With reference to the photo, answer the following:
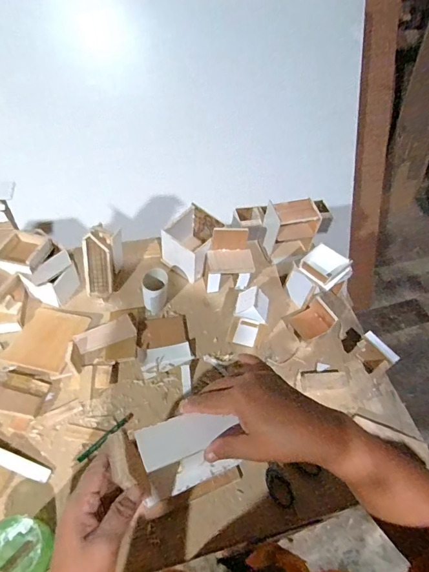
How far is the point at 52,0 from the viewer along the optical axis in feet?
2.80

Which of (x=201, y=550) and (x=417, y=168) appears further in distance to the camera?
(x=417, y=168)

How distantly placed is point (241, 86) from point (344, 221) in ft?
1.85

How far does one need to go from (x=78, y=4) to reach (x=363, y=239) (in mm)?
1393

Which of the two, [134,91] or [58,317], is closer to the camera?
[58,317]

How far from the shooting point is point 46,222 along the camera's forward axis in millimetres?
1036

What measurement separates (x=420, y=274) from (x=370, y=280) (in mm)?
405

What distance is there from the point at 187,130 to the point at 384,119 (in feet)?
2.70

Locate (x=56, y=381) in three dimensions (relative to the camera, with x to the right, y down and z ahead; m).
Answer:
(-0.236, 0.142, 0.557)

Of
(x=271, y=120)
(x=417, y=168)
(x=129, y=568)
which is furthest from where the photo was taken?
(x=417, y=168)

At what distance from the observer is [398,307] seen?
1742 mm

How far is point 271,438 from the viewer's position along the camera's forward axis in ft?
1.10

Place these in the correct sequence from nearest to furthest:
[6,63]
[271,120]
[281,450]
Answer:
[281,450]
[6,63]
[271,120]

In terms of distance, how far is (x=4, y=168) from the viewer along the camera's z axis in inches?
37.49

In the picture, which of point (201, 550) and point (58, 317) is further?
point (58, 317)

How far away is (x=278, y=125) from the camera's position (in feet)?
3.83

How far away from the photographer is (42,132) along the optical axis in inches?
37.62

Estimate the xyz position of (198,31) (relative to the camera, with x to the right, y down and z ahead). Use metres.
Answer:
(-0.043, -0.690, 1.012)

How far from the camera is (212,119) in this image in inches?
43.99

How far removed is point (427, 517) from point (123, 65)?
108.0 centimetres

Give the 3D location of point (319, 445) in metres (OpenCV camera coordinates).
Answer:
(0.091, 0.139, 0.323)

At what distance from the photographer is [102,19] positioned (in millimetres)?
889

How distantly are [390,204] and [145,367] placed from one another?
206.5 centimetres
